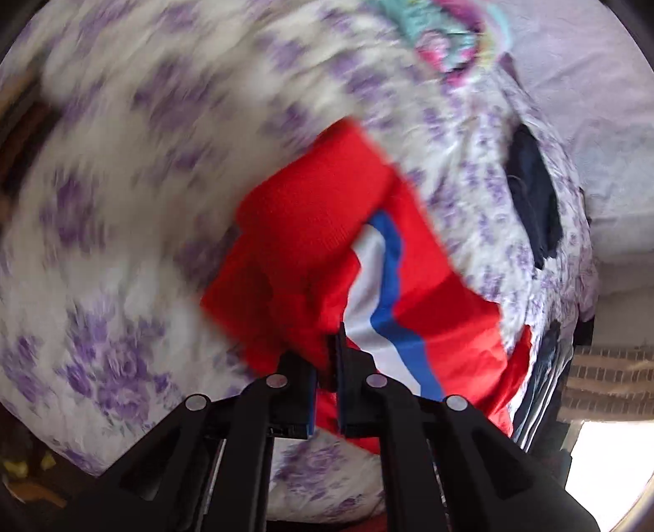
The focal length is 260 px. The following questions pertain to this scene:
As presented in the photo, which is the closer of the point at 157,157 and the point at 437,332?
the point at 157,157

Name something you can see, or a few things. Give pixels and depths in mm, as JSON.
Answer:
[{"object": "pants", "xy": [327, 227], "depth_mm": 127}]

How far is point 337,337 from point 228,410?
51 mm

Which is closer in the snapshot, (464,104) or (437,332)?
(437,332)

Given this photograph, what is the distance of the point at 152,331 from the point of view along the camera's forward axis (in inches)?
4.31

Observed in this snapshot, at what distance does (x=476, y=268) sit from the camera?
285 mm

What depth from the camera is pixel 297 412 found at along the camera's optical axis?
0.068 m

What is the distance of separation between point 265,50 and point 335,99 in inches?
2.79

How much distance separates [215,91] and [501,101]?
598 mm

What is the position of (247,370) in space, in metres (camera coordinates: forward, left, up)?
(0.135, 0.046, -0.060)

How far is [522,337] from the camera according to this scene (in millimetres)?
367

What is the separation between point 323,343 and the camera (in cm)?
9.8

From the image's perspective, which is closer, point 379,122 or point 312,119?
point 312,119

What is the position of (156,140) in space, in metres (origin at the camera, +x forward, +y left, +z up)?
(0.111, 0.098, 0.073)

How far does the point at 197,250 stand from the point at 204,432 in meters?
0.097

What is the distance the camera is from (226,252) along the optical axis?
0.134 meters

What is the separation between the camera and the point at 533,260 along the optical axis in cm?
43.1

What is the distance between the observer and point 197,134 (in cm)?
12.4
